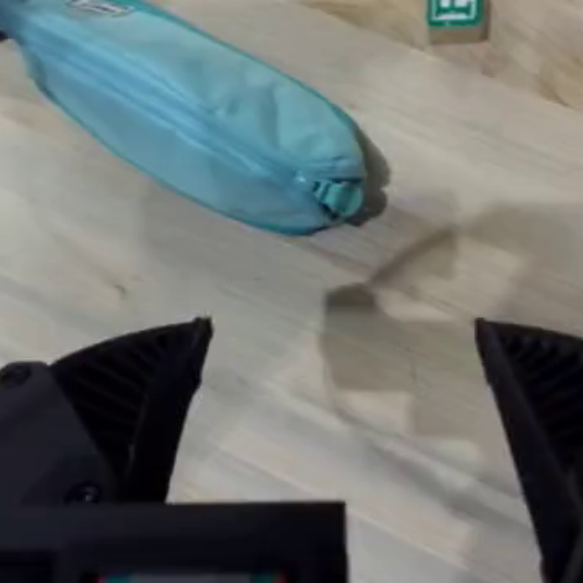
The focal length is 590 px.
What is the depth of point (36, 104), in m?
0.40
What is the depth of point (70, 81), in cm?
30.5
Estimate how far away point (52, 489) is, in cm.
10.8
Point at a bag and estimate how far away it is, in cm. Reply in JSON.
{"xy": [188, 114], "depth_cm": 28.6}
